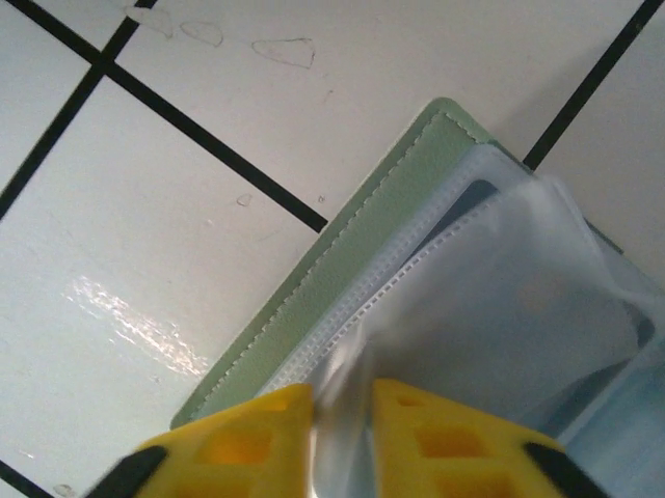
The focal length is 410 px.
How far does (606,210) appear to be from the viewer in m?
0.103

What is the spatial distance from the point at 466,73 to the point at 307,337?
0.075 metres

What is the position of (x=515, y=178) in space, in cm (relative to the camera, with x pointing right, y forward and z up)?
(4.1, 9.2, 1.7)

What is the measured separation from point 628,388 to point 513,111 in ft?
0.234

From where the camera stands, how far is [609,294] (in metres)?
0.093

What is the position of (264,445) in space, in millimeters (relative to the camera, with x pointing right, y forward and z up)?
(-12, 71, -33)

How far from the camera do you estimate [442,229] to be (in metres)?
0.092

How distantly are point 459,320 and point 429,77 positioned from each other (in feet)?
0.195

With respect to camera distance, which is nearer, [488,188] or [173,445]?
[173,445]

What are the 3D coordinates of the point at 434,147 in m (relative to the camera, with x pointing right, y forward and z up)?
(0.024, 0.095, 0.024)

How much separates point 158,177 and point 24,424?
0.072 m

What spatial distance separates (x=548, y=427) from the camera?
3.81 inches

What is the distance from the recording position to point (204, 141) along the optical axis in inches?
3.98

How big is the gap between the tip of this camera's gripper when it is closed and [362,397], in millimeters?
5

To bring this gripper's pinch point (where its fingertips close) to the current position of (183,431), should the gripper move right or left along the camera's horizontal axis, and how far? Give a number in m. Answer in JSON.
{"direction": "left", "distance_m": 0.027}

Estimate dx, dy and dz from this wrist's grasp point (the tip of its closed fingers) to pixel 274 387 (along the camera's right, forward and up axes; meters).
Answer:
(-0.016, 0.004, 0.003)

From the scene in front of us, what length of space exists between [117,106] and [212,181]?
30mm

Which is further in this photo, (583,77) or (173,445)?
(583,77)

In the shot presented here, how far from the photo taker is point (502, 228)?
9.2 centimetres

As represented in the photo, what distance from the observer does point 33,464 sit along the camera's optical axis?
4.13 inches

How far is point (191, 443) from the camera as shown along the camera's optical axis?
6.6 centimetres

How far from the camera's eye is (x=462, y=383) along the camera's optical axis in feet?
0.315
